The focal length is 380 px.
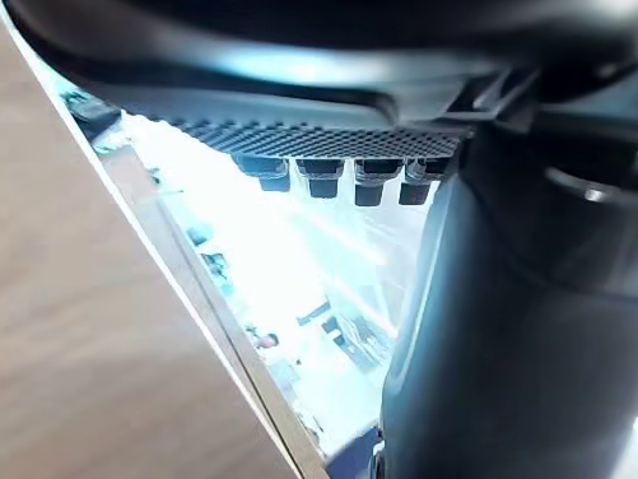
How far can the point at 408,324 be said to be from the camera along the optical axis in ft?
0.225

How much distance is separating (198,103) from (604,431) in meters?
0.072

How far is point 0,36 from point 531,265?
0.628ft

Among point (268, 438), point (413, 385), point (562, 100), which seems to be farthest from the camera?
point (268, 438)

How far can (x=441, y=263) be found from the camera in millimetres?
55

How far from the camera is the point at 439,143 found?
0.213 feet

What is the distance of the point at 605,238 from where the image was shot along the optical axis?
40 millimetres

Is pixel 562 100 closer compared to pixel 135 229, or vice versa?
pixel 562 100

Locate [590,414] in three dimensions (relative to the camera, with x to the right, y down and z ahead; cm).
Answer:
(3.6, 2.4, 4.7)

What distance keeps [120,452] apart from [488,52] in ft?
0.710

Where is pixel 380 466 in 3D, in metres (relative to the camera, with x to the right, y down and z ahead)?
(0.016, 0.061, 0.099)

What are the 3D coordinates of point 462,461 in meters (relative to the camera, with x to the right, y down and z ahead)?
(0.024, 0.038, 0.062)

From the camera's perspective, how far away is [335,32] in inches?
1.67

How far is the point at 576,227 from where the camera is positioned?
0.041 m

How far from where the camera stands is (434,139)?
6.3 cm

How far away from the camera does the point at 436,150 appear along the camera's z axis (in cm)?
7.2

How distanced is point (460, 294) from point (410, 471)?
4.2 centimetres

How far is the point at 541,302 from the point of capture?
0.044 meters

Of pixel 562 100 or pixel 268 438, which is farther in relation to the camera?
pixel 268 438

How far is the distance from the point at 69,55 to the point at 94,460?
0.193m

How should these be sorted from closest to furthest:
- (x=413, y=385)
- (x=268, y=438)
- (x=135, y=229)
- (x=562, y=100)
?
(x=562, y=100), (x=413, y=385), (x=135, y=229), (x=268, y=438)

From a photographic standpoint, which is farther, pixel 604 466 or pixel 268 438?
pixel 268 438

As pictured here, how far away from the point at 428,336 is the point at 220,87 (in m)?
0.047
